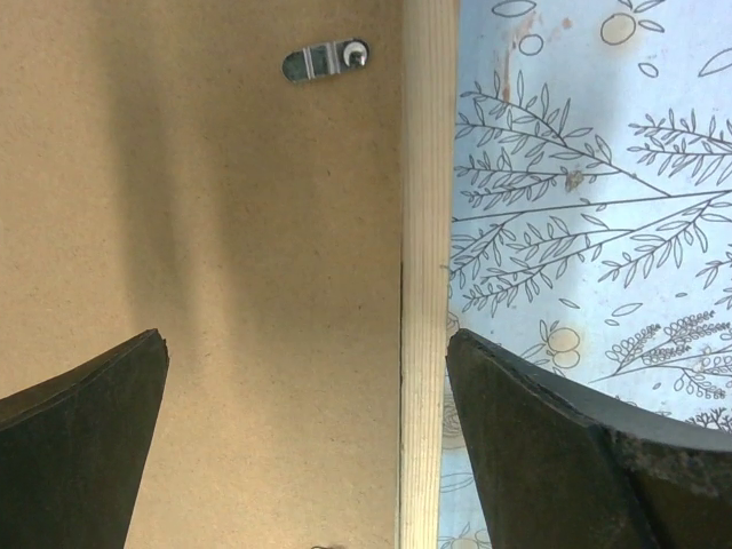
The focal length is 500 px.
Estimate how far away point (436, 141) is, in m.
0.143
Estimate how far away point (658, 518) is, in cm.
6.0
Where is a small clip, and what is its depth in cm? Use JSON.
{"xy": [332, 57], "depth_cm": 14.4}
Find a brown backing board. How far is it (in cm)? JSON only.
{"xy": [92, 185], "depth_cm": 17.4}
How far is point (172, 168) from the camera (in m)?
0.166
